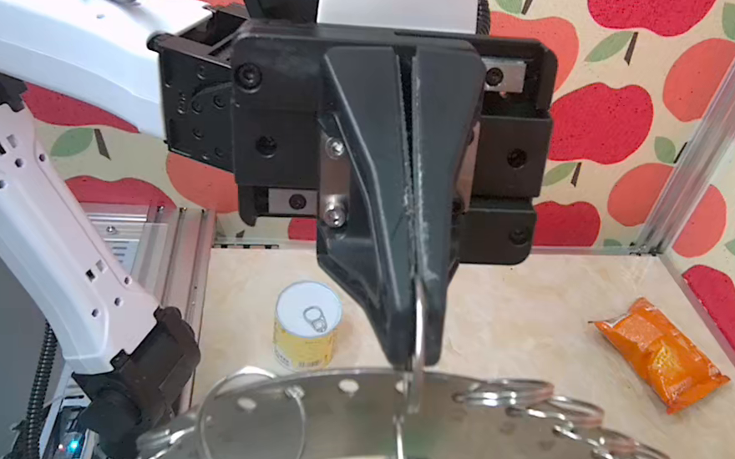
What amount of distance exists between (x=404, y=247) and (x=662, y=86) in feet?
2.624

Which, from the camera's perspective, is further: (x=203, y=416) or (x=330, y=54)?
(x=330, y=54)

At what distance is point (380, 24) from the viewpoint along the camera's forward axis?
178 mm

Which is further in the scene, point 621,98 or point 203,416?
point 621,98

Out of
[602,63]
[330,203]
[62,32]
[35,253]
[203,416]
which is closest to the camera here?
[203,416]

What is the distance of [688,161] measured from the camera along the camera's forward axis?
85.1 cm

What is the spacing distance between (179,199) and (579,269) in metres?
0.599

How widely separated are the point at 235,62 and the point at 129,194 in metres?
0.699

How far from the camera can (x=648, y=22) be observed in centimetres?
69.8

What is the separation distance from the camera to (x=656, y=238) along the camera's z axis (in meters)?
0.937

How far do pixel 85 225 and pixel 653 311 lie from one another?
68.6cm

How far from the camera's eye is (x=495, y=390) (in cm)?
11.6

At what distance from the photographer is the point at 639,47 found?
0.724 metres

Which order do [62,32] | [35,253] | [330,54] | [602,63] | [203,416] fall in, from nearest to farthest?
1. [203,416]
2. [330,54]
3. [62,32]
4. [35,253]
5. [602,63]

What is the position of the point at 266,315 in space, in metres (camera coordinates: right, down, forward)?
(-0.121, 0.094, 0.707)

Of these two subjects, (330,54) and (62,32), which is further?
(62,32)

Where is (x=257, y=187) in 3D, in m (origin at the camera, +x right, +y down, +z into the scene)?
(-0.036, -0.014, 0.191)

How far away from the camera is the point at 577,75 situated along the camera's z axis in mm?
738

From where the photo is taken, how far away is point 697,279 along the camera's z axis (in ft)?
2.864

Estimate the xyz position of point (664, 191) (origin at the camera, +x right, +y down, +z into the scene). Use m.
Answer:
(0.492, -0.062, 0.899)

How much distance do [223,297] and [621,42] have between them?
60.3cm

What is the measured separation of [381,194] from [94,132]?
2.304 feet

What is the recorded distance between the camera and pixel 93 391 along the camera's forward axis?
0.470m
